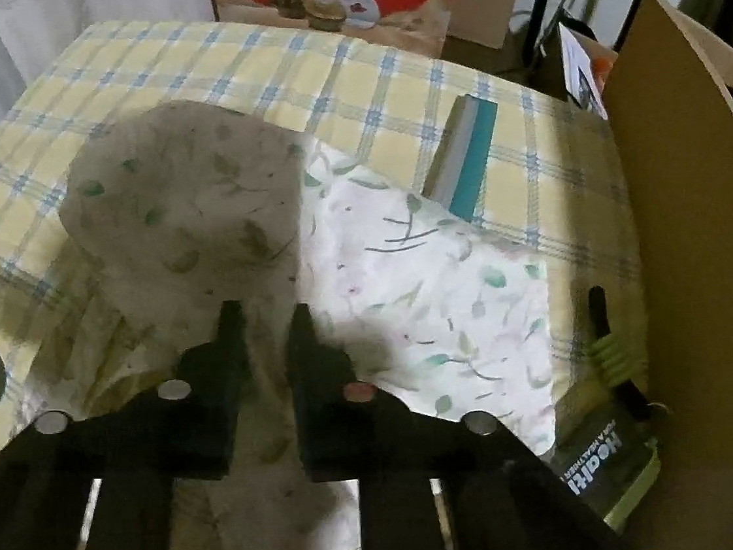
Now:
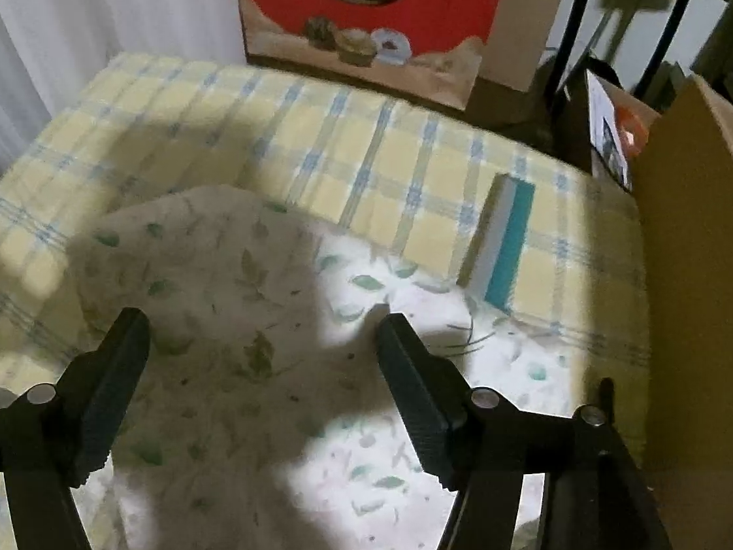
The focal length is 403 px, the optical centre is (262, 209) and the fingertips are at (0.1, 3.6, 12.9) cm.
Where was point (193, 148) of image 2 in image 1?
[159, 92]
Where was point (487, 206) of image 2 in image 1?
[449, 124]
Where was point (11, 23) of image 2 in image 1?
out of view
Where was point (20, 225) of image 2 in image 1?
out of view
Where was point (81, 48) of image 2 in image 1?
[57, 22]
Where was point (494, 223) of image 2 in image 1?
[457, 138]
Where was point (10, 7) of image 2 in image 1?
out of view
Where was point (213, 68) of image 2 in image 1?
[179, 25]
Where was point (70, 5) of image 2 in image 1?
out of view
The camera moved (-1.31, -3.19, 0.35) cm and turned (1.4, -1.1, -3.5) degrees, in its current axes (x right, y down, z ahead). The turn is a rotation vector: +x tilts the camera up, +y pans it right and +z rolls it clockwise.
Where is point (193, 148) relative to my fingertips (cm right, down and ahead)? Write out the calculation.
Same point in image 1: (159, 92)
Lens distortion: too large to triangulate
Depth by eye ≈ 22.5 cm
Right of the camera ≈ -4.0 cm
Down from the camera ≈ -3.5 cm
From the fingertips = (right, down, depth) - fingertips = (-4.0, -3.5, 22.5) - (0.1, 3.6, 12.9) = (-4.1, -7.1, 9.6) cm
Between the fingers? no
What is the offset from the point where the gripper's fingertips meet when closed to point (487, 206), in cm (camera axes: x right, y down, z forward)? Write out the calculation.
Same point in image 1: (449, 124)
Lens distortion: too large to triangulate
Depth by eye ≈ 18.6 cm
Right of the camera ≈ 11.7 cm
Down from the camera ≈ -0.2 cm
From the fingertips = (right, down, depth) - fingertips = (11.7, -0.2, 18.6) - (0.1, 3.6, 12.9) = (11.6, -3.8, 5.7) cm
Between the fingers? no
